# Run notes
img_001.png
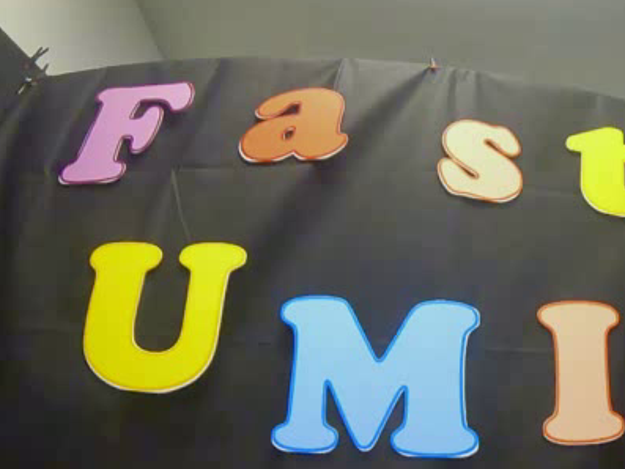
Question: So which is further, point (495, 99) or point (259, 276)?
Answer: point (495, 99)

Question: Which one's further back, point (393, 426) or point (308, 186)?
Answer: point (308, 186)

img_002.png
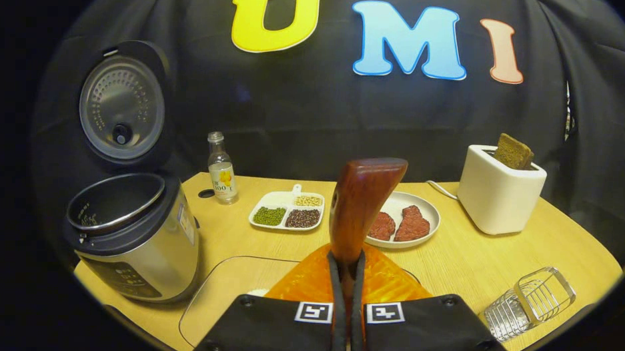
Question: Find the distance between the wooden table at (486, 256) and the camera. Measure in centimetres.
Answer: 26.5 centimetres

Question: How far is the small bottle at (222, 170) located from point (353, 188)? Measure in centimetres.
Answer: 45.6 centimetres

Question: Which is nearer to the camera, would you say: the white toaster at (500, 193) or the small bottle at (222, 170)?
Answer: the white toaster

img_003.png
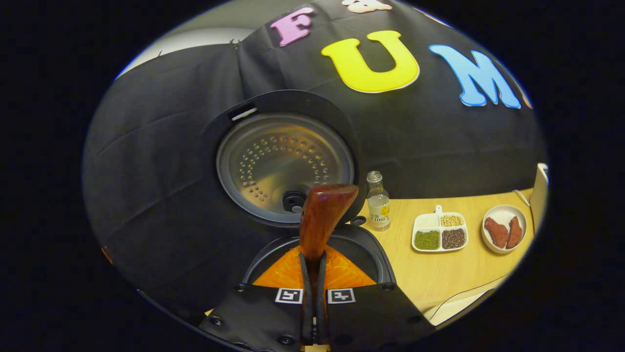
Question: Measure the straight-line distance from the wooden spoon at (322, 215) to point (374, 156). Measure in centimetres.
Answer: 55.1 centimetres

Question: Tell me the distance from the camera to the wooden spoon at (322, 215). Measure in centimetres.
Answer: 9.3 centimetres

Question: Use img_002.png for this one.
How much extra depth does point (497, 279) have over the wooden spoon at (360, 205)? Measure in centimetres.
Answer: 10.9 centimetres

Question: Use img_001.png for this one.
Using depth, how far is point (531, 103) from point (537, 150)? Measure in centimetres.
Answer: 17.9 centimetres

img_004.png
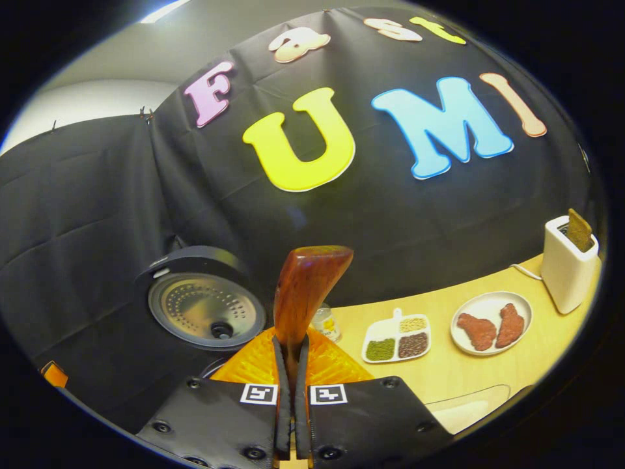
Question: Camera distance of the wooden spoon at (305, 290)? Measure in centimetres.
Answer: 9.4 centimetres

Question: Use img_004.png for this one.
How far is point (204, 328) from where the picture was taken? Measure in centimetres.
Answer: 33.2 centimetres

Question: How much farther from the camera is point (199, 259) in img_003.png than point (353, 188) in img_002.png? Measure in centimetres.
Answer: 44.3 centimetres

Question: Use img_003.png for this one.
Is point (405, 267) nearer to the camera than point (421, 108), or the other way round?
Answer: point (405, 267)

